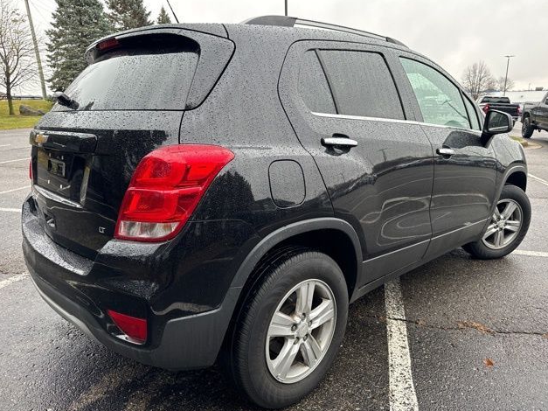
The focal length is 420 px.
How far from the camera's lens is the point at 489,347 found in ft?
8.54

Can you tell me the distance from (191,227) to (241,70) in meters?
0.76

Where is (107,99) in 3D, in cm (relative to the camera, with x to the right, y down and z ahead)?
(-80, -51, 200)

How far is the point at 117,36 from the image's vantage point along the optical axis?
7.25ft

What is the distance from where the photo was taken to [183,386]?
2.24 meters

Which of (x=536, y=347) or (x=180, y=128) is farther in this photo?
(x=536, y=347)

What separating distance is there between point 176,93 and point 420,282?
2692 millimetres

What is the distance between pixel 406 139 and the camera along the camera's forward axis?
100.0 inches

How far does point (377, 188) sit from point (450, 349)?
1.15 m

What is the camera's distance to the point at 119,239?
170 cm

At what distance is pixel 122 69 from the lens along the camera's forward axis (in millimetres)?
2093

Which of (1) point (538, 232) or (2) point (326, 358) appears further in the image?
(1) point (538, 232)

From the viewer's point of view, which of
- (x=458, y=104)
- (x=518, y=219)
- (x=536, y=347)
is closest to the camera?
(x=536, y=347)

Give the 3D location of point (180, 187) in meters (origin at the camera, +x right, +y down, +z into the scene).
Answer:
(-0.36, -0.07, 1.62)

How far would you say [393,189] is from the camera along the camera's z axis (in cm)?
244

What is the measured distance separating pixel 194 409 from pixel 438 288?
2.26 meters

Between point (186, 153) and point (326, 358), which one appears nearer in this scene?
point (186, 153)

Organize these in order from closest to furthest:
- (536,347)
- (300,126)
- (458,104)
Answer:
(300,126) < (536,347) < (458,104)

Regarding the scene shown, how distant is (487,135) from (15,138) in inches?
733

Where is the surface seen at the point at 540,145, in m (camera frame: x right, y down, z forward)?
(9.32, -2.09, 14.49)

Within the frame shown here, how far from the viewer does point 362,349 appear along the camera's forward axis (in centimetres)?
258

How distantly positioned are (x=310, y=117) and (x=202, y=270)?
0.92 metres

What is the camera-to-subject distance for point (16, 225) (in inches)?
198
